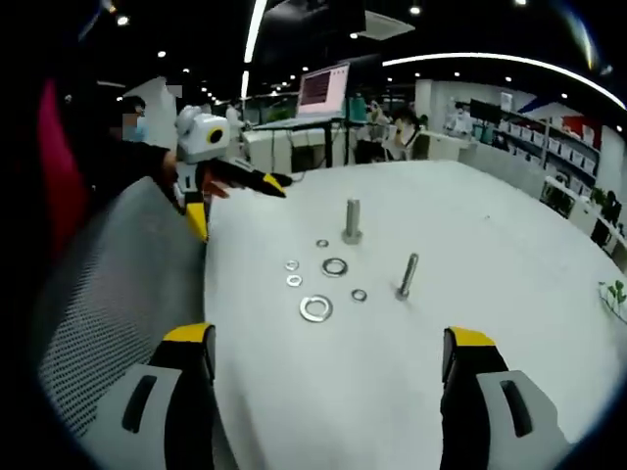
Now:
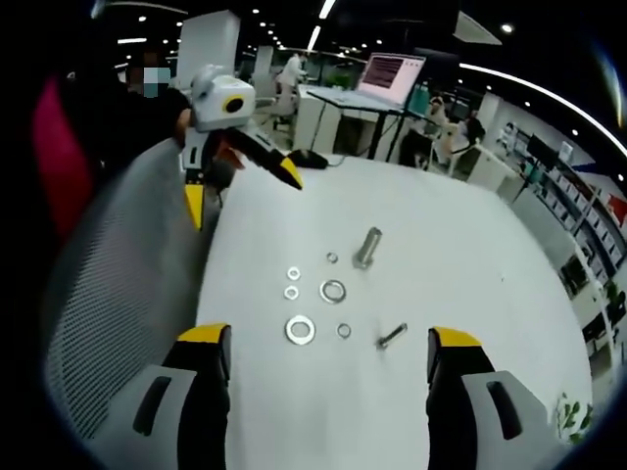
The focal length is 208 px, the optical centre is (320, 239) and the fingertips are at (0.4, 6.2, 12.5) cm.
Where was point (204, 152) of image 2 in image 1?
[196, 179]
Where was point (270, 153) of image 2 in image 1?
[252, 173]
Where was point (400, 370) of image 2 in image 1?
[429, 313]
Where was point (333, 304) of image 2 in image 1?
[339, 277]
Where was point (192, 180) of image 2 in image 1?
[191, 201]
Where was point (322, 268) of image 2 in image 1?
[317, 253]
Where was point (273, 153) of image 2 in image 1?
[254, 173]
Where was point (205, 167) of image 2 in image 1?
[200, 190]
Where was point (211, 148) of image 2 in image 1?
[199, 178]
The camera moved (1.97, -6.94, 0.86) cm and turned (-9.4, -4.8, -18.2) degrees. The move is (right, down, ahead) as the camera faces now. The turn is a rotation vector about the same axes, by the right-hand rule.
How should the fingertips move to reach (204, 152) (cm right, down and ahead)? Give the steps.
Match in image 1: (196, 179)
Lens distortion: too large to triangulate
Depth ~ 19.5 cm
Right of the camera ~ -13.3 cm
Down from the camera ~ -10.0 cm
Offset = (right, down, depth) - fingertips = (-13.3, -10.0, 19.5) - (0.4, 6.2, 12.5) = (-13.7, -16.2, 7.0) cm
Between the fingers? no
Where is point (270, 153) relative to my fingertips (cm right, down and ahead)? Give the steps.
Match in image 1: (252, 173)
Lens distortion: too large to triangulate
Depth ~ 25.7 cm
Right of the camera ~ -6.7 cm
Down from the camera ~ -11.6 cm
Offset = (right, down, depth) - fingertips = (-6.7, -11.6, 25.7) - (0.4, 6.2, 12.5) = (-7.1, -17.8, 13.2) cm
Between the fingers? no
